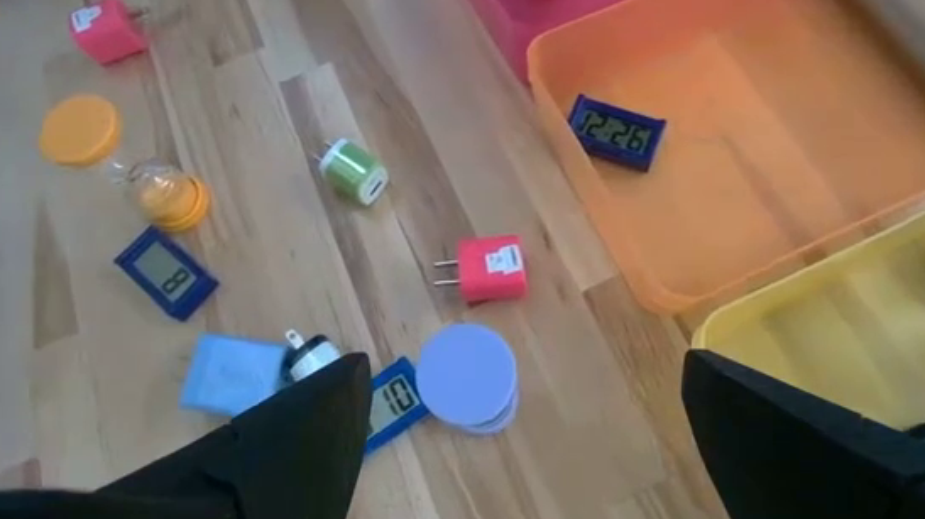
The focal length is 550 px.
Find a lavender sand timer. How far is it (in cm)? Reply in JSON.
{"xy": [469, 376], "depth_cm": 23.5}
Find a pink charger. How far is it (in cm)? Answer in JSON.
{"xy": [492, 269], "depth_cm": 32.0}
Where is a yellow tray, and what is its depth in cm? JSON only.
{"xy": [881, 337], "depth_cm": 32.1}
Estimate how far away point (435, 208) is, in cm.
37.4
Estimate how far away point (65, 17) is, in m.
0.461
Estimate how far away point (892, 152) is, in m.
0.358
